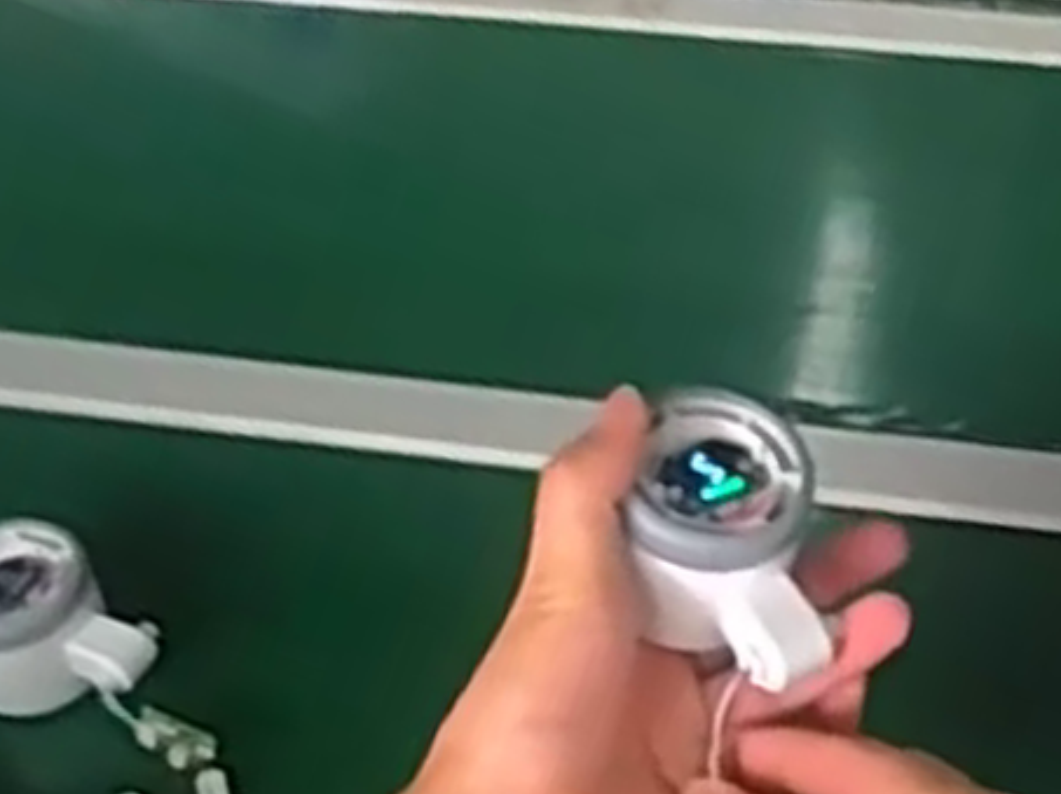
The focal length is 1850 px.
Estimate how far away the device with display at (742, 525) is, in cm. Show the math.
Opposite edges: (723, 389), (756, 691)
Real span ≈ 8.4 cm
Span in the image = √((756 − 723)² + (691 − 389)²) = 304 px
Depth = focal length × real span / span in the image = 1850 × 8.4 / 304 = 51.1 cm
